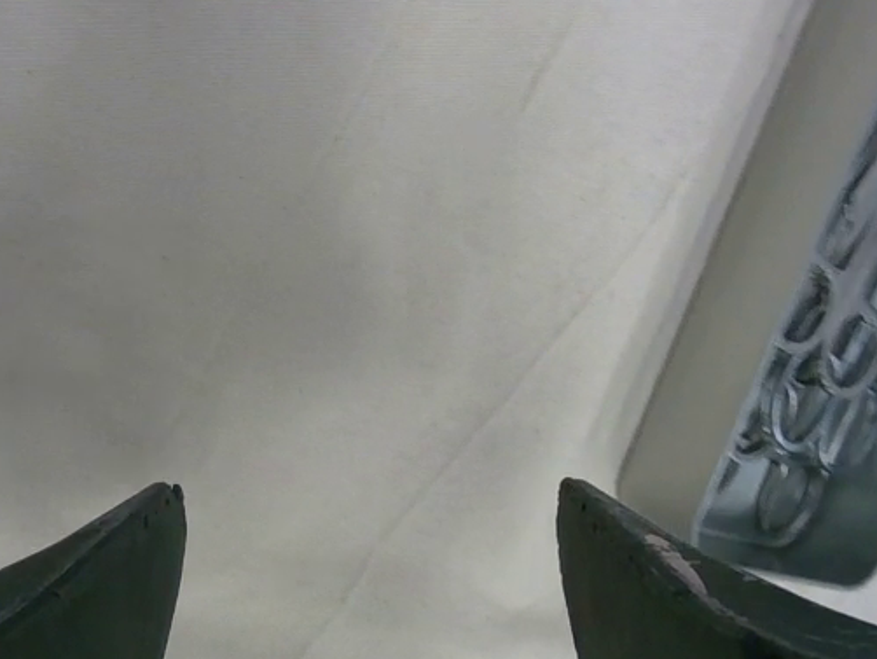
<question>Need the left-right offset of the cloth near column 84, row 238 wrt the fingertips.
Options: left: 52 millimeters | right: 52 millimeters</question>
<answer>left: 52 millimeters</answer>
<question>camera to the cloth near column 84, row 238 distance pls
Options: 54 millimeters | 87 millimeters | 139 millimeters | 34 millimeters</question>
<answer>139 millimeters</answer>
